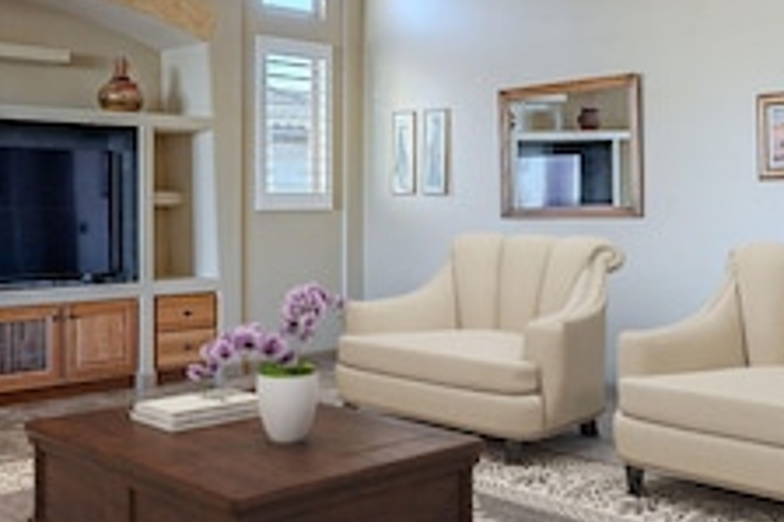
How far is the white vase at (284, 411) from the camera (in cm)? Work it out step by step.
Endpoints: (286, 372), (286, 445)
Physical span ≈ 20.0 cm
Span in the image = 445 - 372 = 73 px
Focal length ≈ 1010 px
Depth = focal length × physical span / span in the image = 1010 × 20.0 / 73 = 276.7 cm
